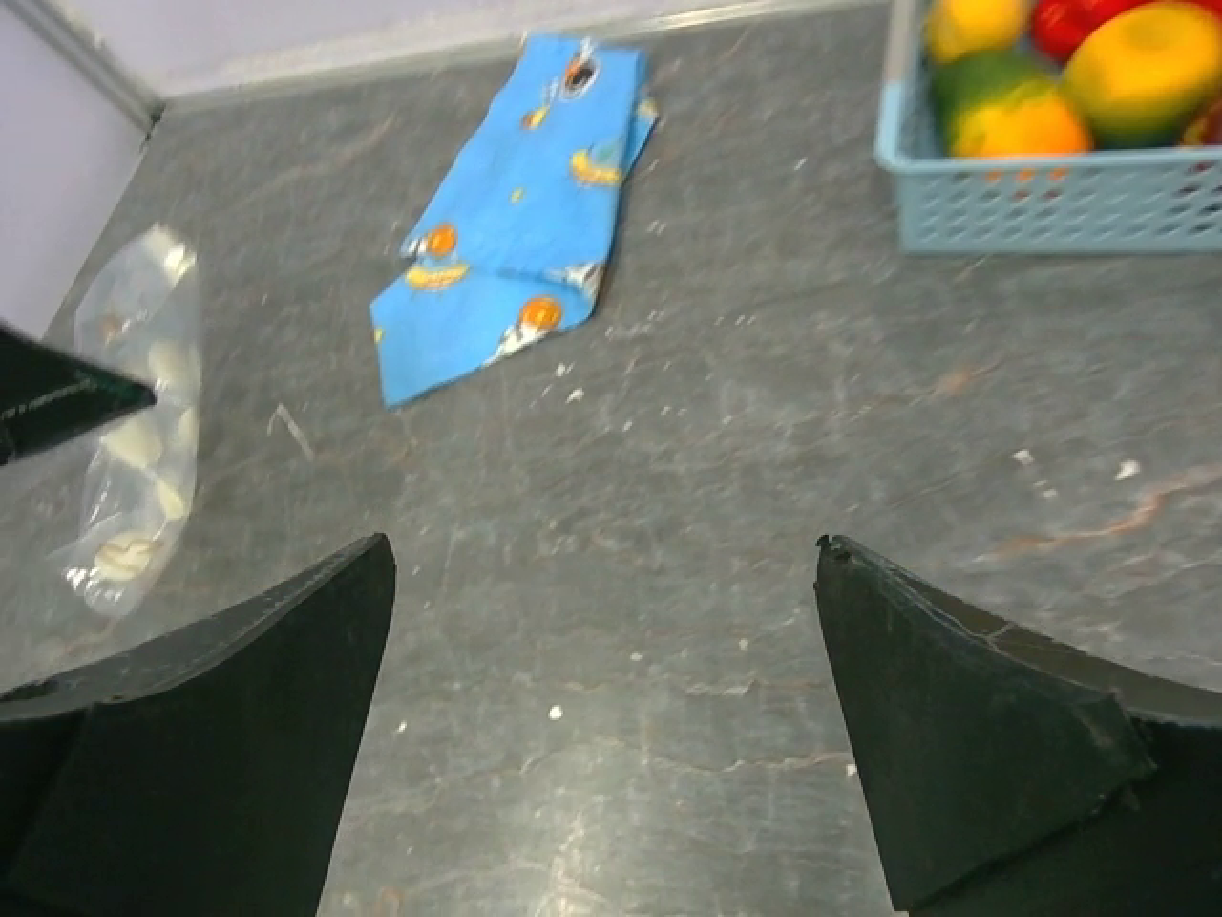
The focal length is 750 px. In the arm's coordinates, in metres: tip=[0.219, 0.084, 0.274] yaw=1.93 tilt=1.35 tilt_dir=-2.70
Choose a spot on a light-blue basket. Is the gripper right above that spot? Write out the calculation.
Light-blue basket: at (1142, 199)
Spot straight below the gripper: (782, 708)
Offset right in the picture ≈ 0.214 m
Offset up in the picture ≈ 0.234 m
Picture right, in the arm's axes = (cos(yaw), sin(yaw)) = (cos(1.93), sin(1.93)) = (-0.352, 0.936)
Picture up, in the arm's axes = (-sin(yaw), cos(yaw)) = (-0.936, -0.352)
Move = offset right × picture right + offset up × picture up = 0.214 × (-0.352, 0.936) + 0.234 × (-0.936, -0.352) = (-0.294, 0.118) m
Target = tip + move = (0.219, 0.084) + (-0.294, 0.118) = (-0.075, 0.202) m
Distance to move = √((-0.294)² + 0.118²) = 0.317 m
Lined up (within 0.02 m)? 0.317 ≥ 0.02, so no
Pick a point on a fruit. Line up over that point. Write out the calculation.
Fruit: at (999, 106)
Spot straight below the gripper: (782, 708)
Offset right in the picture ≈ 0.162 m
Offset up in the picture ≈ 0.311 m
Picture right, in the arm's axes = (cos(yaw), sin(yaw)) = (cos(1.93), sin(1.93)) = (-0.352, 0.936)
Picture up, in the arm's axes = (-sin(yaw), cos(yaw)) = (-0.936, -0.352)
Move = offset right × picture right + offset up × picture up = 0.162 × (-0.352, 0.936) + 0.311 × (-0.936, -0.352) = (-0.348, 0.042) m
Target = tip + move = (0.219, 0.084) + (-0.348, 0.042) = (-0.129, 0.126) m
Distance to move = √((-0.348)² + 0.042²) = 0.351 m
Lined up before the move (within 0.02 m)? 0.351 ≥ 0.02, so no
